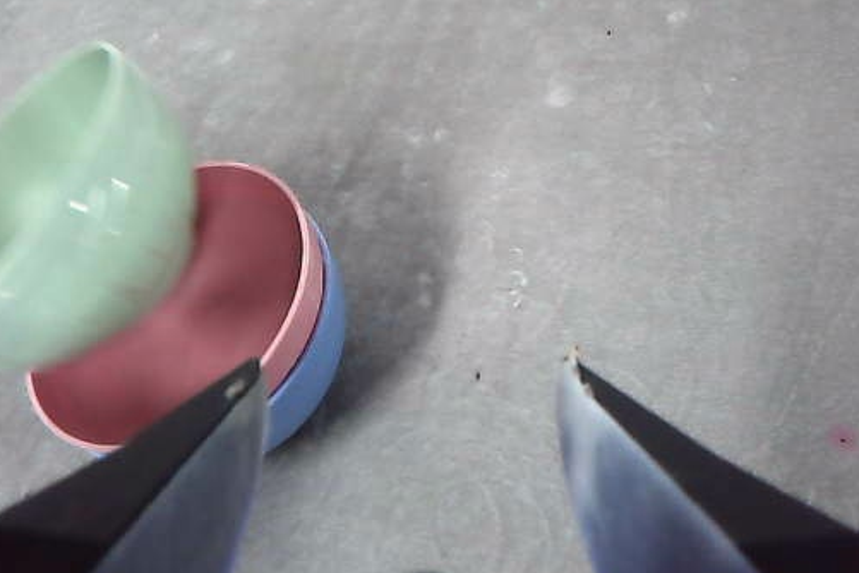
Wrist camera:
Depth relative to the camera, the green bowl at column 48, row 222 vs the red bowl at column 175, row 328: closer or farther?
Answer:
Closer.
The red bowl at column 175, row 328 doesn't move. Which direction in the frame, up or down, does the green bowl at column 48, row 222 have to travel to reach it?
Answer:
Down.
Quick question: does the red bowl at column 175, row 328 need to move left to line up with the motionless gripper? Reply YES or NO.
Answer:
NO.
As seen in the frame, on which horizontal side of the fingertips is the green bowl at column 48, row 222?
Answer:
Left.
